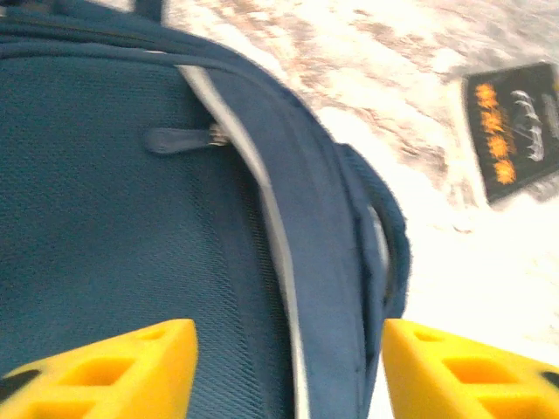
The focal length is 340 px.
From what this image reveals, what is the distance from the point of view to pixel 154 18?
254 mm

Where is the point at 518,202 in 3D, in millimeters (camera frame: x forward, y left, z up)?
(433, -308, 10)

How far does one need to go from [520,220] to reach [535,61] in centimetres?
23.4

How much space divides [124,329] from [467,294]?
36.4cm

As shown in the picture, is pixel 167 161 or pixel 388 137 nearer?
pixel 167 161

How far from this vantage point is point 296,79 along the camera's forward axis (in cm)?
30.6

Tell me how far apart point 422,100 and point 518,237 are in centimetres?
21.7

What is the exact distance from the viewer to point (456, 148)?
392mm

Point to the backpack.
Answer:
[131,218]

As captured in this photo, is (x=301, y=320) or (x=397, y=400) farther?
(x=301, y=320)

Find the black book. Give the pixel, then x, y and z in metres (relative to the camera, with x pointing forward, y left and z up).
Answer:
(515, 131), at (0.426, -0.299, 0.098)

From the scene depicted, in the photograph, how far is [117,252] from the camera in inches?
5.94

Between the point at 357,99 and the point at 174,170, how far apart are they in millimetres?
231

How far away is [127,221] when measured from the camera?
0.504 ft

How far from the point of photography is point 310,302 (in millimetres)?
168

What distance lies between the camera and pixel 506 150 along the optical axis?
417 mm

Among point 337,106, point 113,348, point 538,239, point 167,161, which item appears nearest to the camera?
point 113,348

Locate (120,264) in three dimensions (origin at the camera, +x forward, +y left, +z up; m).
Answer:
(0.151, 0.070, -0.024)

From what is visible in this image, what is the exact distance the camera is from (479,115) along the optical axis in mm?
403
